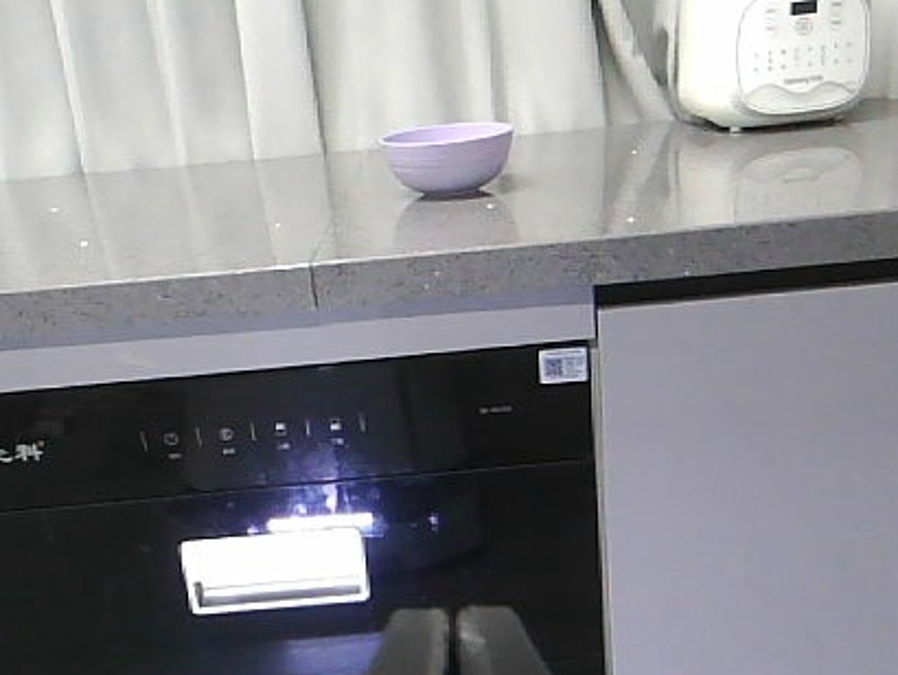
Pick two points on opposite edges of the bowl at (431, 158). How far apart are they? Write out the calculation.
True span ~ 11.7 cm
Endpoints: (386, 158), (507, 158)
Span in the image = 507 - 386 = 121 px
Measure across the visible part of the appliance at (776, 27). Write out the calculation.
True span ~ 21.8 cm
Endpoints: (677, 27), (868, 27)
Span in the image = 868 - 677 = 191 px
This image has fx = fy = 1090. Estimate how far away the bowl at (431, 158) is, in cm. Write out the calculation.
Depth = focal length * true span / span in the image = 1090 * 11.7 / 121 = 105.4 cm
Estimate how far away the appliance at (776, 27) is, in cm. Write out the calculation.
Depth = focal length * true span / span in the image = 1090 * 21.8 / 191 = 124.4 cm
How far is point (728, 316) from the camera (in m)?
0.896
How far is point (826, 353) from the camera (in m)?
0.907
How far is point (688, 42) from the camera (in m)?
1.316
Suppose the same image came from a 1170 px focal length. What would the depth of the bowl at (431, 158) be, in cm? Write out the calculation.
Depth = focal length * true span / span in the image = 1170 * 11.7 / 121 = 113.1 cm
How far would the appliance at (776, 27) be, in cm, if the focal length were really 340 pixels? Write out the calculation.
Depth = focal length * true span / span in the image = 340 * 21.8 / 191 = 38.8 cm
